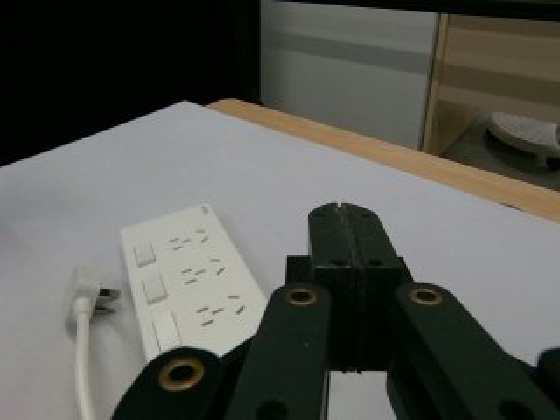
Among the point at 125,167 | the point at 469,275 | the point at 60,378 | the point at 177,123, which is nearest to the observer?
the point at 60,378

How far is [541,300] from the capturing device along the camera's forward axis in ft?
0.915

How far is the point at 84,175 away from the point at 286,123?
0.308m

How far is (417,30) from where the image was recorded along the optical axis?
134.8 centimetres

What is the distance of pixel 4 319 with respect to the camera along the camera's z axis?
0.310 metres

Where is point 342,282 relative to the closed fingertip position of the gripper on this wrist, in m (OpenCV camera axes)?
(-0.004, 0.009, -0.034)

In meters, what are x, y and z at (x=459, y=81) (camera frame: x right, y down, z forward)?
(0.660, -0.474, 1.353)

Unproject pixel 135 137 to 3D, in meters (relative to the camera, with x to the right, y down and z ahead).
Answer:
(-0.216, -0.109, 0.587)

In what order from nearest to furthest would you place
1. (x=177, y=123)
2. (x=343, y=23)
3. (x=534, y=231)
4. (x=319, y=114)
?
(x=534, y=231)
(x=177, y=123)
(x=343, y=23)
(x=319, y=114)

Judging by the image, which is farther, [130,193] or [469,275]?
[130,193]

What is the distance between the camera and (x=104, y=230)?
39.8cm

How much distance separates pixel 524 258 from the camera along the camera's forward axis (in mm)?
317

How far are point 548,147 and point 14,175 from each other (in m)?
1.824

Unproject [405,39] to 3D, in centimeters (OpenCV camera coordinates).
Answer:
(46.9, -64.0, 139.2)

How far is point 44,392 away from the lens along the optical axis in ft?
0.839

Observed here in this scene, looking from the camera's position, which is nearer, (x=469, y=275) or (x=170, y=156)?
(x=469, y=275)

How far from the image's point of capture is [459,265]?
317 mm

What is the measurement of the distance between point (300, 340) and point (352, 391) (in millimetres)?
204

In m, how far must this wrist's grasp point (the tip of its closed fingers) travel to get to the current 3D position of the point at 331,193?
0.316

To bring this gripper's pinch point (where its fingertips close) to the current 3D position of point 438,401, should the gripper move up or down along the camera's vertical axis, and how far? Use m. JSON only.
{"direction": "down", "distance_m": 0.021}

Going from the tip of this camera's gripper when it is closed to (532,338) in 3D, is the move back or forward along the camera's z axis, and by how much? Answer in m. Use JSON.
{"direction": "forward", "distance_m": 0.142}

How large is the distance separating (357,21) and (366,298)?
1.618 m

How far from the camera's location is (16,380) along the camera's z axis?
10.43 inches

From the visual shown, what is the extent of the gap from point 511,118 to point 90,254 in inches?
76.32

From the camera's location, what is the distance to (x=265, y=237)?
369mm

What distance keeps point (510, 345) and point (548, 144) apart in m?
1.675

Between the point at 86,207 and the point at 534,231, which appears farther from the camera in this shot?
the point at 86,207
